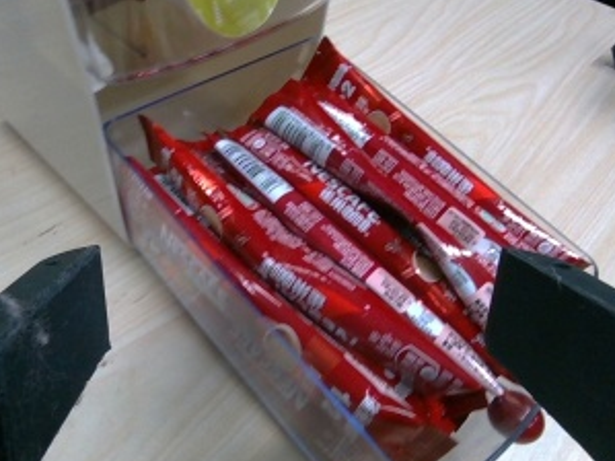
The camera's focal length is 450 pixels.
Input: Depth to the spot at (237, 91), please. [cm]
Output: 20.2 cm from the camera.
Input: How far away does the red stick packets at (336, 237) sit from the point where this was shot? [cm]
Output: Approximately 16.8 cm.
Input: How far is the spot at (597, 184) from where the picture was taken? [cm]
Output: Depth: 31.8 cm.
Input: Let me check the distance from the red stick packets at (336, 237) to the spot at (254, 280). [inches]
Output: 1.5 in or so.
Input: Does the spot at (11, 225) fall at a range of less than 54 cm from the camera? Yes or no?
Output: yes
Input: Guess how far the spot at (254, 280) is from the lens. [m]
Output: It's about 0.146 m away.
